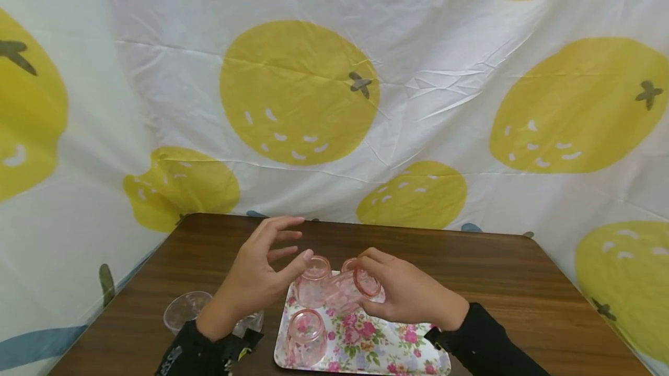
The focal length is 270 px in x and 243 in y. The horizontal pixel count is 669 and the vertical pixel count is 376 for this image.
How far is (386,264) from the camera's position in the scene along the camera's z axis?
391 mm

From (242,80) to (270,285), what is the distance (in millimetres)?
442

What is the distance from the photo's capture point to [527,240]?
0.776 m

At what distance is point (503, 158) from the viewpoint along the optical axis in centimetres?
67.6

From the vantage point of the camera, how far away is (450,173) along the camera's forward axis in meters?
0.677

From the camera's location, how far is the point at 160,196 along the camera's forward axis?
64.2cm

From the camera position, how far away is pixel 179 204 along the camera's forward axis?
2.293ft

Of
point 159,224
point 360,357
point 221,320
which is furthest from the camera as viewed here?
point 159,224

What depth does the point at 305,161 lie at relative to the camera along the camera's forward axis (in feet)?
2.136

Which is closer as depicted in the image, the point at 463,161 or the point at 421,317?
the point at 421,317

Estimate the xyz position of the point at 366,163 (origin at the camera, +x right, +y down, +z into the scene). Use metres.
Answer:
(0.063, -0.066, 0.628)

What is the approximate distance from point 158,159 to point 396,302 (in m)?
0.579

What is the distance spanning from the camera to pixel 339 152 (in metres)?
0.636

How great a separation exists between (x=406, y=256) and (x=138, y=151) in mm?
627

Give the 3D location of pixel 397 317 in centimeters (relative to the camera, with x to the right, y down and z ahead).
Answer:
(7.7, 19.0, 35.7)

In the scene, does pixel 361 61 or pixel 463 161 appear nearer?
pixel 361 61

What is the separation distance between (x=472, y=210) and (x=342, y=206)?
0.372 meters

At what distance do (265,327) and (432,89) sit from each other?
0.596 metres

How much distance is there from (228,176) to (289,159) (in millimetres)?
163

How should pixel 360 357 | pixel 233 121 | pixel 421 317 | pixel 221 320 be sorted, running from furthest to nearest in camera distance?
pixel 233 121 > pixel 360 357 > pixel 421 317 > pixel 221 320

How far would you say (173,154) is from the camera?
0.594 metres

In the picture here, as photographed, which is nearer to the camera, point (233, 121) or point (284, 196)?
point (233, 121)

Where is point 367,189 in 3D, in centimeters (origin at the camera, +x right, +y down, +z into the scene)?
(7.3, 0.2, 67.8)
